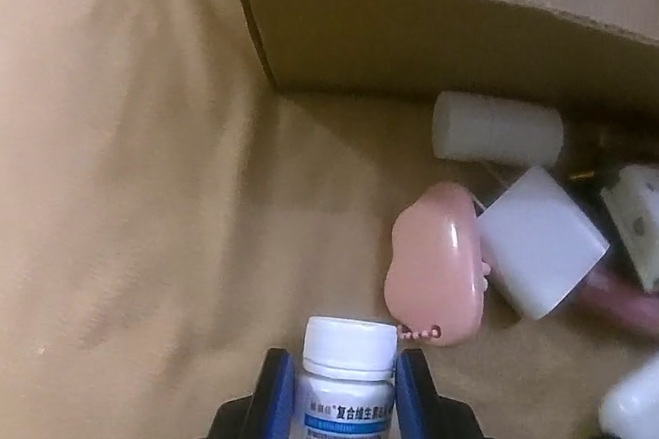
Would panning the wrist camera slightly left bring the pink case at pixel column 435, row 274 nearer the image centre? Format: JSON
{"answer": "no"}
To tow the white charger block at pixel column 653, row 410 farther from the white pill bottle at pixel column 347, row 378, which way should the robot drag it, left or right? Format: JSON
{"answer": "right"}
If you guide a person sharing the camera's view toward the white charger block at pixel column 653, row 410 by clock directions, with 12 straight ahead, is it closer to 9 o'clock or 3 o'clock? Format: JSON
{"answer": "3 o'clock"}
If only the right half of the picture were kept, would the pink case at pixel column 435, row 274 be cropped out? Format: JSON
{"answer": "no"}
